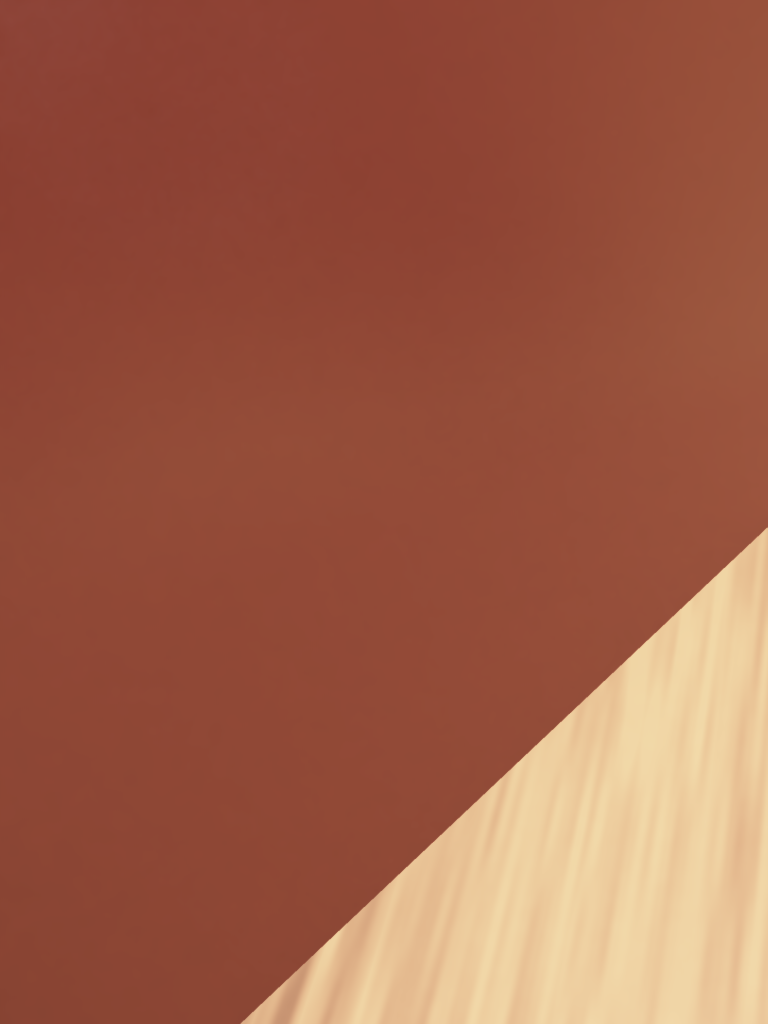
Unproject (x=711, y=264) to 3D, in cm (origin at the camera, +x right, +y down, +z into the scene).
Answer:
(6.7, -5.1, 32.8)

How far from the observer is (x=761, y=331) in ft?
1.176

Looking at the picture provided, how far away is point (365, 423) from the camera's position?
25.7cm

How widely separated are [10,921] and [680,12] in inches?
7.49

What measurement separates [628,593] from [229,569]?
137mm

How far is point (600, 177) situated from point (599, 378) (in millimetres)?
43

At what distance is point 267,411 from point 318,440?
0.048ft

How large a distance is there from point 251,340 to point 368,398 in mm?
32

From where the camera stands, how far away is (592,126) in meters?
0.275

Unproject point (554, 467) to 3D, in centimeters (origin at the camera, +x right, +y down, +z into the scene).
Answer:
(3.3, -0.9, 30.9)

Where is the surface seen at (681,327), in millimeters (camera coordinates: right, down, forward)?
(61, -38, 328)

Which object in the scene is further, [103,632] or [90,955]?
[90,955]

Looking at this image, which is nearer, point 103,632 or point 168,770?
point 103,632

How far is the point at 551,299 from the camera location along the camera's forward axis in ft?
0.938

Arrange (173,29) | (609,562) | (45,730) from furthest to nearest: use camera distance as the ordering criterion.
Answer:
(609,562) > (45,730) > (173,29)

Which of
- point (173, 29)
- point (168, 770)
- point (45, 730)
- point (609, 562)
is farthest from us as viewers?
point (609, 562)

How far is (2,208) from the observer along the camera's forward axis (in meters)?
0.186

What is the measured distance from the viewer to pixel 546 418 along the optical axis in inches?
11.81

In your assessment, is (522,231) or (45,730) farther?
(522,231)

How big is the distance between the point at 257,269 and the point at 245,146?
0.018 metres

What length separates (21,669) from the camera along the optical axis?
217 millimetres

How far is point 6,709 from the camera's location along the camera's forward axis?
21.8 centimetres

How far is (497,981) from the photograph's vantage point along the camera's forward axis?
30.0 centimetres
